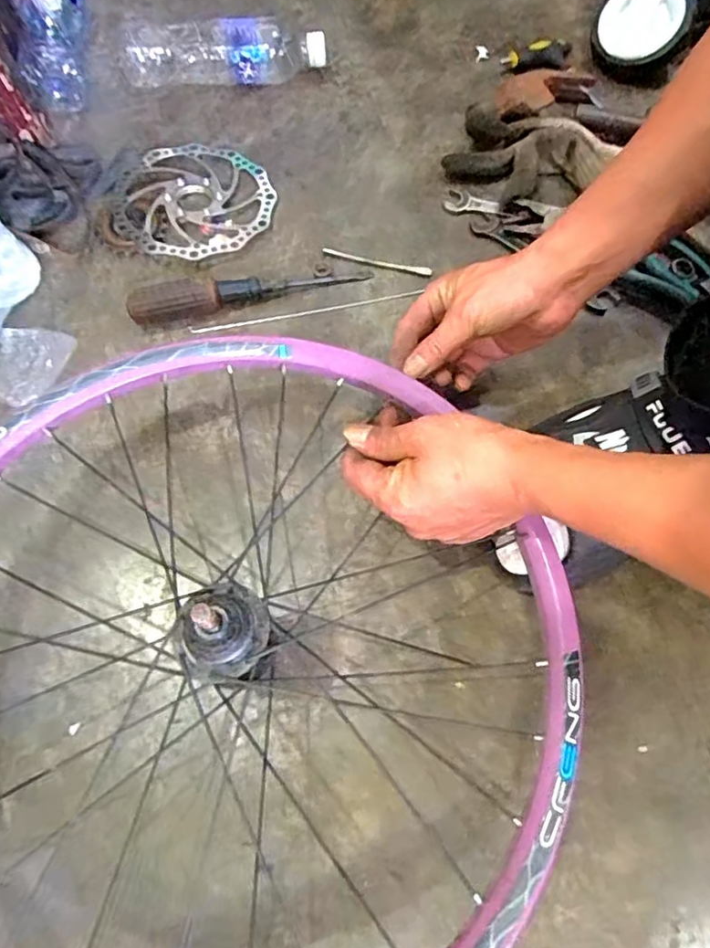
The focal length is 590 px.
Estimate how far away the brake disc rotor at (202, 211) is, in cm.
58.3
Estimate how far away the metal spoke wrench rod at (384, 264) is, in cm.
56.9
